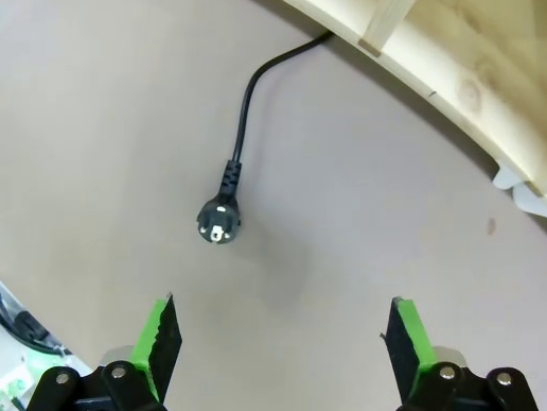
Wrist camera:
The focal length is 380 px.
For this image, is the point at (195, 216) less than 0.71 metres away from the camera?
Yes.
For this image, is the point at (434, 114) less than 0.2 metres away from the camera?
No.
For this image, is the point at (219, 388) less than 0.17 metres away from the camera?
No.
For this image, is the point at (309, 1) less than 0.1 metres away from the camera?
No.
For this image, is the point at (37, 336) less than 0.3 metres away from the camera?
No.
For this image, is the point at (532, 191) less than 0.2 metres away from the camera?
No.
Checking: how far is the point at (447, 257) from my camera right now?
Looks like 0.341 metres.
